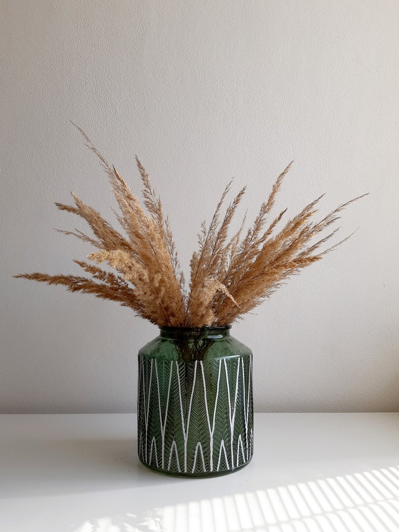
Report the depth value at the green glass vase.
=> 42.4 inches.
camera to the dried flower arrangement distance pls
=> 43.5 inches.
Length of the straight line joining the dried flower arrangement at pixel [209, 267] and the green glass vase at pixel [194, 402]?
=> 7.7 inches.
